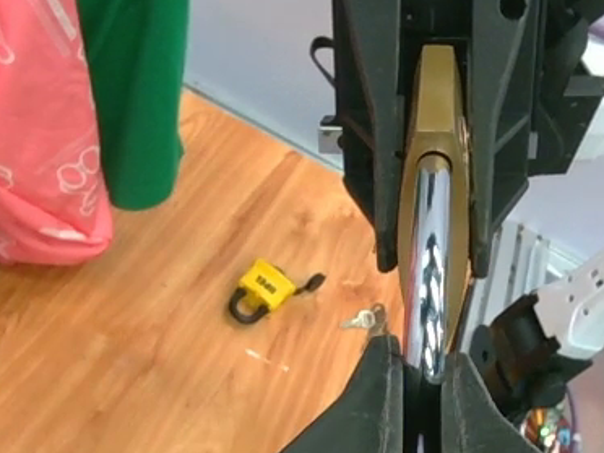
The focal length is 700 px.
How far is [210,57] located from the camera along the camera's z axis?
36.59 inches

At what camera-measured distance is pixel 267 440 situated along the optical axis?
1.964ft

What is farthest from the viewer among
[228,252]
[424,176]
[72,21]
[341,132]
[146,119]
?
[228,252]

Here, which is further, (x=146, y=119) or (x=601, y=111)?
(x=146, y=119)

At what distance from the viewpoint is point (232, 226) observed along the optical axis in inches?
29.68

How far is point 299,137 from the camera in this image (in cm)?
92.9

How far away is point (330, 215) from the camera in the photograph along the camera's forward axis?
0.814 meters

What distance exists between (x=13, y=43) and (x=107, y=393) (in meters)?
0.288

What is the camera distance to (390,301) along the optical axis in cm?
75.3

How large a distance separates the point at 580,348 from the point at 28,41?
45.4 cm

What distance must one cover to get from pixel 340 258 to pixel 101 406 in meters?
0.297

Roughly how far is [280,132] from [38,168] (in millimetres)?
461

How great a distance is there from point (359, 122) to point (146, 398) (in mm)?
430

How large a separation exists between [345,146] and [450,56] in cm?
6.5

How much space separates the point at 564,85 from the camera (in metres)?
0.333

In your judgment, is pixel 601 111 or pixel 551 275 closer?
pixel 601 111

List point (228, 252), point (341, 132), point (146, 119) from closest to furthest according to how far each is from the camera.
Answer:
point (341, 132) < point (146, 119) < point (228, 252)

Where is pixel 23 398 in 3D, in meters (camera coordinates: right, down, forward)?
(-0.207, 0.131, 0.564)

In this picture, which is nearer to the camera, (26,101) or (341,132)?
(341,132)

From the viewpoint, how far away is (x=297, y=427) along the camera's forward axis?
61.6cm

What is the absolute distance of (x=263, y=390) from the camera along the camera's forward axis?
0.631m

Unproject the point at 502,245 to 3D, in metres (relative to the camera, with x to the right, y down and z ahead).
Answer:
(0.259, 0.025, 0.879)

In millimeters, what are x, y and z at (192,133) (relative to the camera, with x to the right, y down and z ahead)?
(-118, -102, 828)
